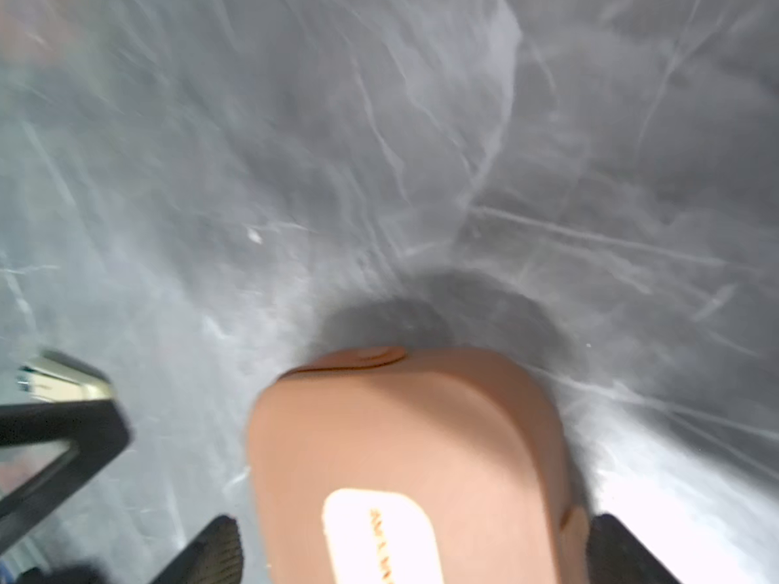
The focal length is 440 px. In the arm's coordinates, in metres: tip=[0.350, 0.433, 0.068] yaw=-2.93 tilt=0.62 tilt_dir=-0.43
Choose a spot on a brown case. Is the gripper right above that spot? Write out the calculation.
Brown case: pixel (419, 520)
Spot straight below the gripper: (437, 493)
Gap right in the picture ≈ -0.006 m
Gap up in the picture ≈ -0.009 m
Picture right, in the arm's axes = (cos(yaw), sin(yaw)) = (cos(-2.93), sin(-2.93)) = (-0.978, -0.210)
Picture up, in the arm's axes = (-sin(yaw), cos(yaw)) = (0.210, -0.978)
Move = gap right × picture right + gap up × picture up = -0.006 × (-0.978, -0.210) + (-0.009) × (0.210, -0.978) = (0.004, 0.010) m
Goal = tip + move = (0.350, 0.433) + (0.004, 0.010) = (0.354, 0.443) m
Distance to move = √(0.004² + 0.010²) = 0.011 m
Lined up (within 0.02 m)? 0.011 < 0.02, so yes
